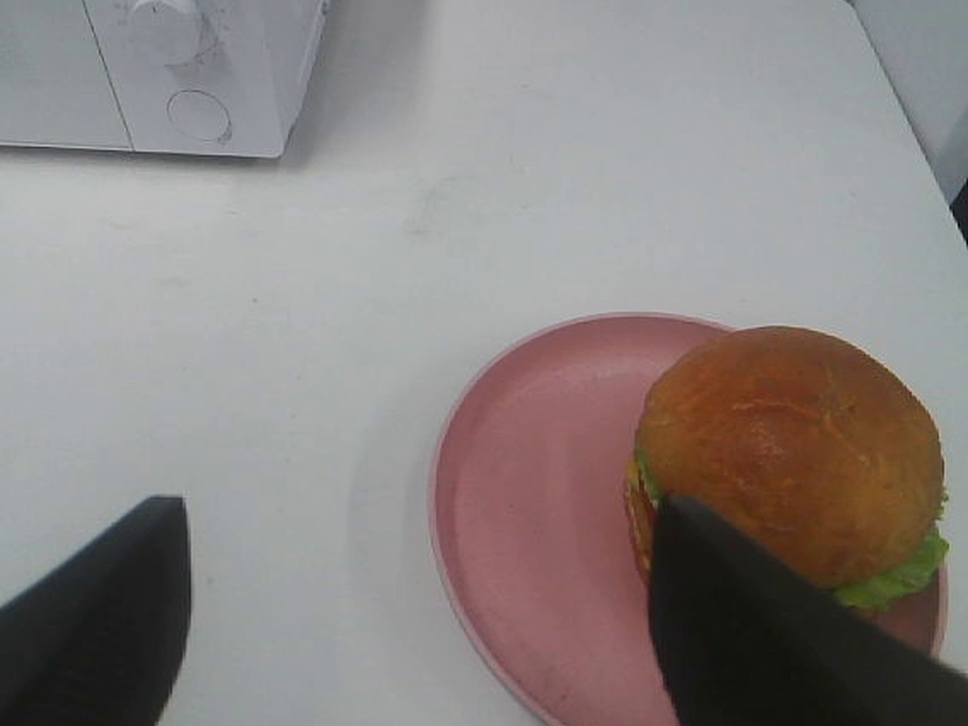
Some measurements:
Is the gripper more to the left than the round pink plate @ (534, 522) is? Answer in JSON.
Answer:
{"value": true}
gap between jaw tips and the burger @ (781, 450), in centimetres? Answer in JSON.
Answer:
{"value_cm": 21}
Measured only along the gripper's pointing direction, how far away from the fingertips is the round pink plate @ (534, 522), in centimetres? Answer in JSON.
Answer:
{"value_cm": 22}
